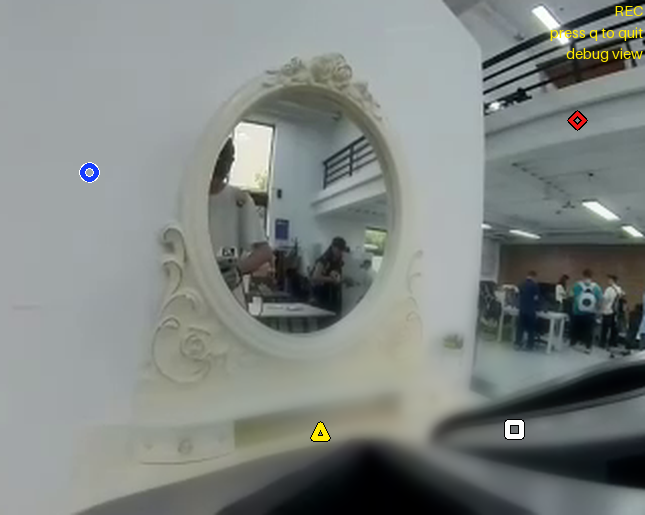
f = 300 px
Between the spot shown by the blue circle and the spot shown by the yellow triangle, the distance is 68cm.
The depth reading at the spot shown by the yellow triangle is 58cm.
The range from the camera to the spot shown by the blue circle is 51cm.
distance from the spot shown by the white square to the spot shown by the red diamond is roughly 287cm
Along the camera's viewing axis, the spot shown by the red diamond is 185cm out.
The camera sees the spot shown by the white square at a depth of 7cm.
